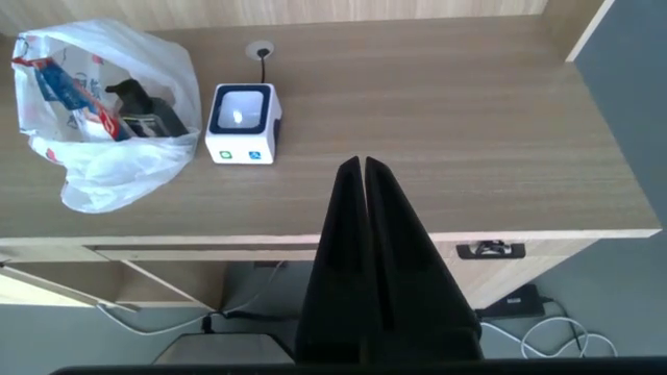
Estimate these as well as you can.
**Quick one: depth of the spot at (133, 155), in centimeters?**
46.9 cm

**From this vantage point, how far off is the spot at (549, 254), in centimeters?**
58.7 cm

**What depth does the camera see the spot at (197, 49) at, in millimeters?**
693 mm

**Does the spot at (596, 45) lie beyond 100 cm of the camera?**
yep

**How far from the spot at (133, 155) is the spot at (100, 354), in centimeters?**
95.5 cm

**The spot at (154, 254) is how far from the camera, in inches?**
23.3 in

